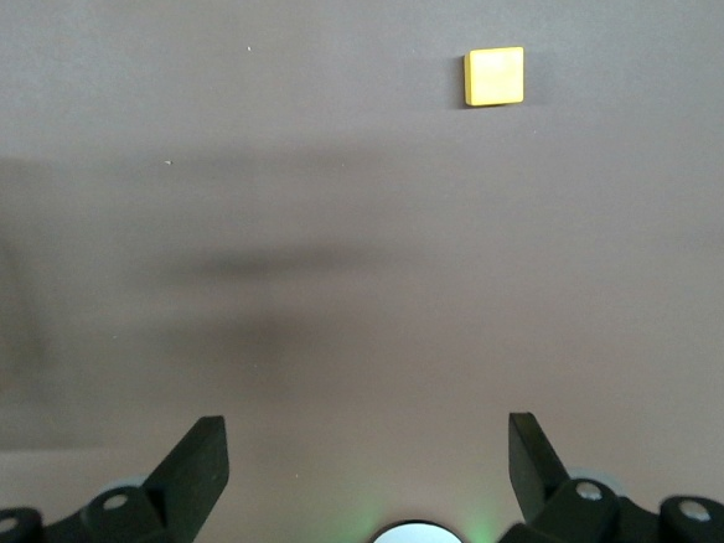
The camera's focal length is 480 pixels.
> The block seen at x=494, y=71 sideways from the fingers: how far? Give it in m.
Right: 0.104 metres.
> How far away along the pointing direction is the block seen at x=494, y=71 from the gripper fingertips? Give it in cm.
32.0 centimetres.
